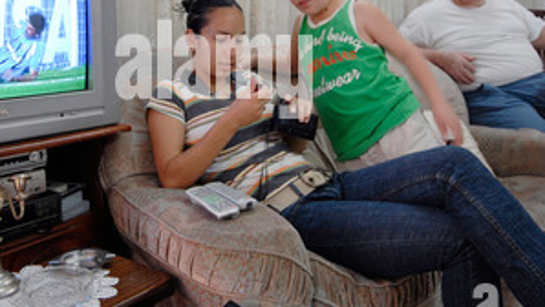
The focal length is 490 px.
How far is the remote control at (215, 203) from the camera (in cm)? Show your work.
Edges: (185, 191), (239, 213)
Physical size across the view ~ 13.3 cm
Size in the image = sqrt((239 - 185)**2 + (213 - 191)**2) = 58 px
Distance = focal length * physical size / size in the image = 490 * 13.3 / 58 = 112.4 cm
